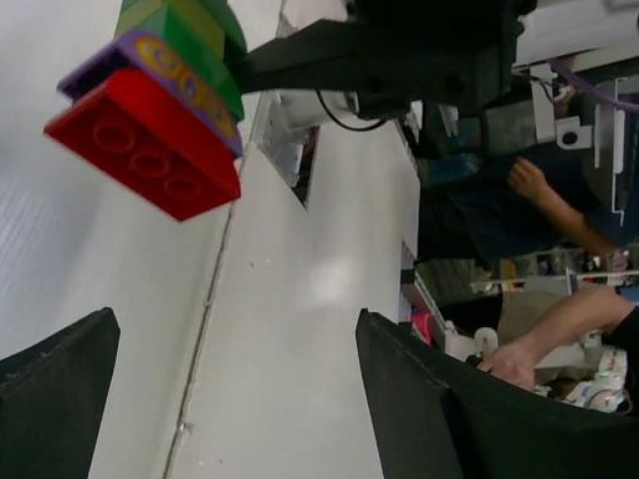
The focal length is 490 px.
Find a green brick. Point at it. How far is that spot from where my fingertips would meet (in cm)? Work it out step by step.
Where the fingertips would meet: at (234, 323), depth ≈ 14.9 cm
Green brick: at (165, 23), depth ≈ 17.0 cm
Ahead = object depth - fingertip depth = 17.0 - 14.9 = 2.1 cm
Right of the fingertips ≈ -2.5 cm
Down from the fingertips ≈ -10.3 cm
Total distance = sqrt(ahead^2 + right^2 + down^2) = sqrt(2.1^2 + (-2.5)^2 + (-10.3)^2) = 10.8 cm
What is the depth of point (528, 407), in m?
0.074
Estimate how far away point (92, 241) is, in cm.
31.7
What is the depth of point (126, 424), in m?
0.326
